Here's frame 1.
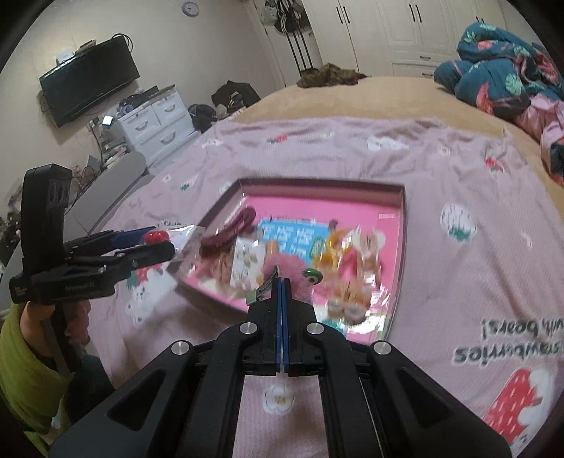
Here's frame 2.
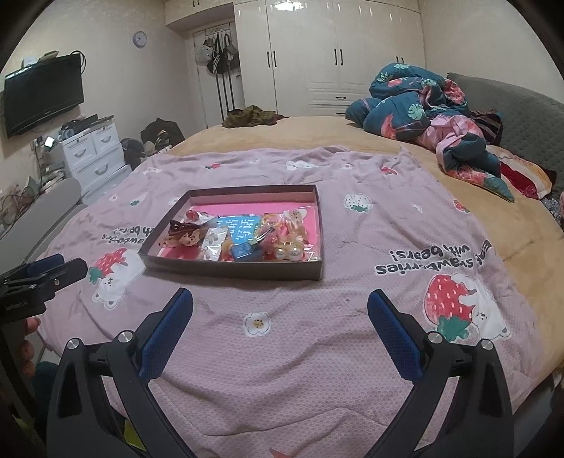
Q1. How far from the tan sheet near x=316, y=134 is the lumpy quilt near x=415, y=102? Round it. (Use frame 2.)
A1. 57 cm.

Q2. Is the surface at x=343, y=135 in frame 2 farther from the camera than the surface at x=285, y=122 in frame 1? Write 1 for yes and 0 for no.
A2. 1

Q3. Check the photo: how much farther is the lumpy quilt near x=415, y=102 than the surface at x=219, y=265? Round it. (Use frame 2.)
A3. 50 cm.

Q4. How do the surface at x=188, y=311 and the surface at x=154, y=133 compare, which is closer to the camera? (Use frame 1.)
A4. The surface at x=188, y=311.

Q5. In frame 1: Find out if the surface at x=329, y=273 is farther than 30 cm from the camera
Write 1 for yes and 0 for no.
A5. 0

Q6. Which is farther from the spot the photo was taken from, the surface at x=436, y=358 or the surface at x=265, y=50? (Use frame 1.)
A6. The surface at x=265, y=50.

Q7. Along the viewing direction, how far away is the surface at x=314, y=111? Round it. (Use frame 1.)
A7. 73 cm.

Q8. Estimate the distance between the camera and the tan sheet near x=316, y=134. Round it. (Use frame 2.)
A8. 103 cm.

